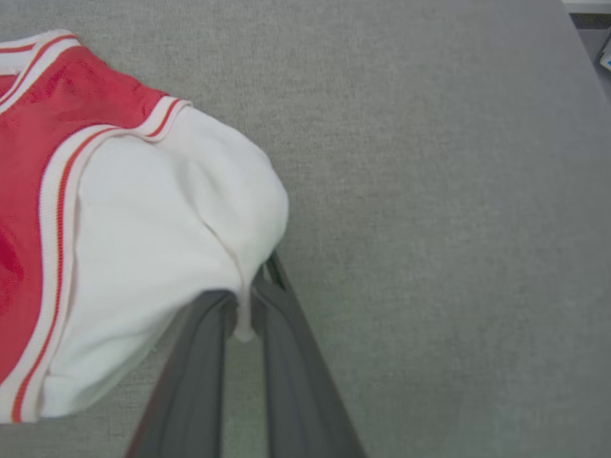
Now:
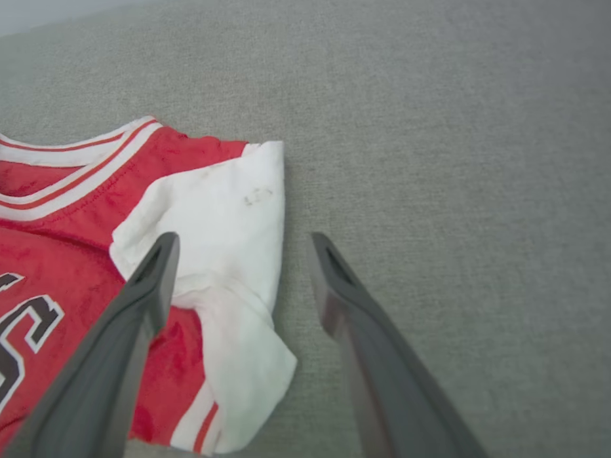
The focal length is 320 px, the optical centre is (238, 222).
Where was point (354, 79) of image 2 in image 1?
[240, 26]
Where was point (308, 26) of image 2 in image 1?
out of view
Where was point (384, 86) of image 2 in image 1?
[271, 38]
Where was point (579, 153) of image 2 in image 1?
[444, 126]
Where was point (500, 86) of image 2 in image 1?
[386, 47]
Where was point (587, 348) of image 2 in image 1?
[412, 314]
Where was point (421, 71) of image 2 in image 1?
[311, 23]
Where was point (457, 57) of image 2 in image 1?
[351, 9]
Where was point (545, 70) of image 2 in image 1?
[434, 32]
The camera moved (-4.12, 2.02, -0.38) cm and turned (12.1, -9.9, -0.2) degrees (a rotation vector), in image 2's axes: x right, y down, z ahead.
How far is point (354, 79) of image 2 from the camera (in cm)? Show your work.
Match in image 1: (240, 26)
Lens distortion: small
With the camera's turn undone = (240, 26) rotated by (-12.1, 9.9, 0.2) degrees = (294, 107)
Disparity in x = 294 - 354 = -60 px
Pixels from centre = 294 - 238 = 56 px
Depth = (focal length · move right - pixels from centre · move ahead) / disparity = (320 · (-4.12) - 56 · (-0.38)) / (-60) = (-1318.4 - (-21.28)) / (-60) = -1297.12 / (-60) = 21.6 cm
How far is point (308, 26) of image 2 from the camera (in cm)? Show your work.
Match in image 1: out of view, so can't triangulate
Depth ≈ 25.2 cm
